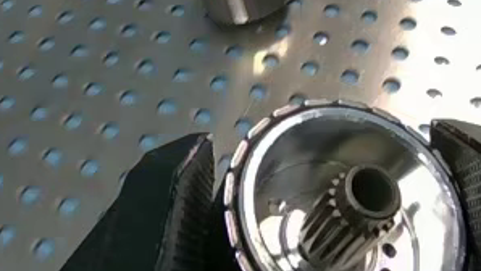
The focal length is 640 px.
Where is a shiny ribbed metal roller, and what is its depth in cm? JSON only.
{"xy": [338, 270], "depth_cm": 8.7}
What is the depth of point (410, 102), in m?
0.252
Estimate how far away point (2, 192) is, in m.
0.247
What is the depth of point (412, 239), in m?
0.089
